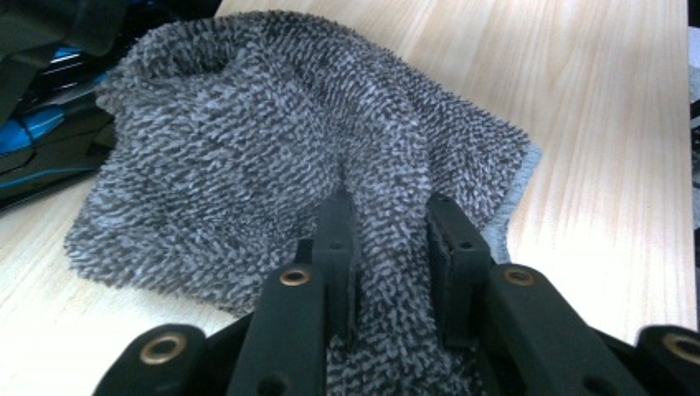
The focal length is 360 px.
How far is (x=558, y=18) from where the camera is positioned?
193 millimetres

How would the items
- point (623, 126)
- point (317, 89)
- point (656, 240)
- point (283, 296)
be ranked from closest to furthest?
point (283, 296) → point (317, 89) → point (656, 240) → point (623, 126)

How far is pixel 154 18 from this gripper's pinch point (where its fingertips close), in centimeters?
10.2

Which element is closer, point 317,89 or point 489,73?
point 317,89

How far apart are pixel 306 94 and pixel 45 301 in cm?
9.8

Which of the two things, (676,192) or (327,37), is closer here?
(327,37)

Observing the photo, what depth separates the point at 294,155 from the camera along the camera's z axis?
0.093 metres

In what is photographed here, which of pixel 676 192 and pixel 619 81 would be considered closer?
pixel 676 192

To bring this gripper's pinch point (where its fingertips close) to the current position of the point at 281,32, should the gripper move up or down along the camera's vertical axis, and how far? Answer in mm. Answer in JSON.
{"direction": "up", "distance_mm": 54}

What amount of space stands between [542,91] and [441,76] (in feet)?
0.163

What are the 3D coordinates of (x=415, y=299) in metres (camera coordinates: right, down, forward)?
(0.014, 0.021, 0.076)

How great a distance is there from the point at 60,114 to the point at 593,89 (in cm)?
21.7

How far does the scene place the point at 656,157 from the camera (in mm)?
161

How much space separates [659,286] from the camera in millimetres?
135

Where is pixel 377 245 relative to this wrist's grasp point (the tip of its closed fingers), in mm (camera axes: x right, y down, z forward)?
(-4, 3, -34)

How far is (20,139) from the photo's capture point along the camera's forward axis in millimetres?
98

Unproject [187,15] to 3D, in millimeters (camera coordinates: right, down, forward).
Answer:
(-55, -62, 121)

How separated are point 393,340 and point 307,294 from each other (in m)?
0.023

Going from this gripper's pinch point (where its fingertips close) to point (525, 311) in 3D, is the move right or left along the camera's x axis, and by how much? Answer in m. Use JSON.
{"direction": "right", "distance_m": 0.019}

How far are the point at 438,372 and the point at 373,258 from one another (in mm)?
26

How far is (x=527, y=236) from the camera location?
13.6cm

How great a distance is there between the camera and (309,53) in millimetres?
100

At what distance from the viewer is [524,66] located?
0.174m

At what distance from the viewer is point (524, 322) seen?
5.5 centimetres

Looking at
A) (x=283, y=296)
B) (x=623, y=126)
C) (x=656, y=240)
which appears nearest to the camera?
(x=283, y=296)

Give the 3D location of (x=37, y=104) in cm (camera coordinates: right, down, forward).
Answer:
(-8.8, -2.6, 10.0)

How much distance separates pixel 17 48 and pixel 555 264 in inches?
6.49
